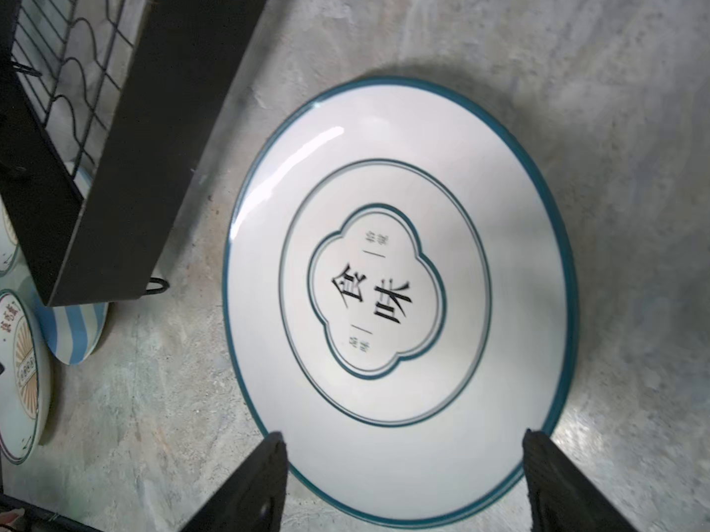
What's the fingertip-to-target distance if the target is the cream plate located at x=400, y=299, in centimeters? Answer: Approx. 8.6 cm.
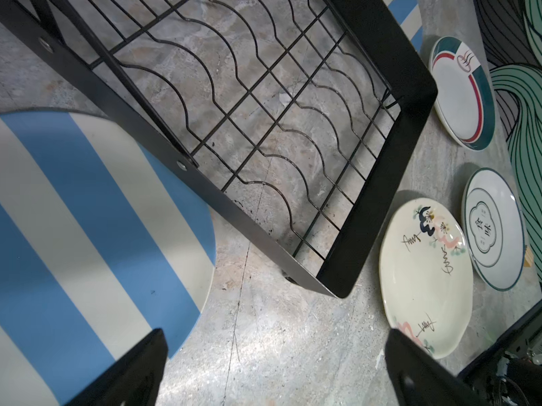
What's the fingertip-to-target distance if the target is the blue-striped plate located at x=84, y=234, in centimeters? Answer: Approx. 16.4 cm.
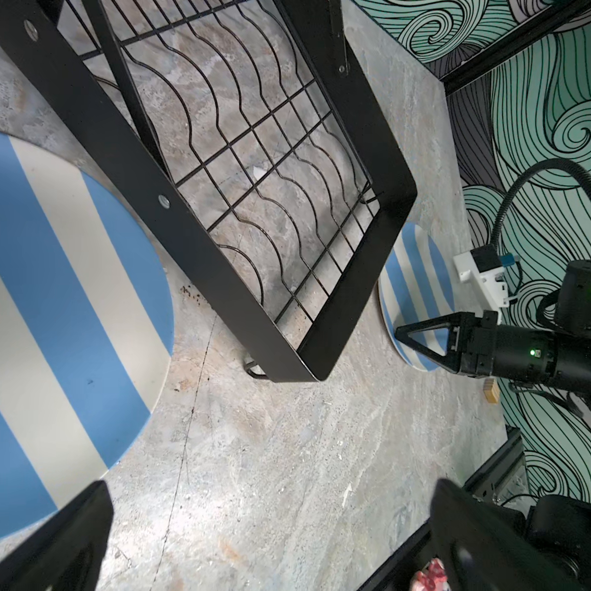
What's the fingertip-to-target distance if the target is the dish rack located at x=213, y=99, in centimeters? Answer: Approx. 28.8 cm.
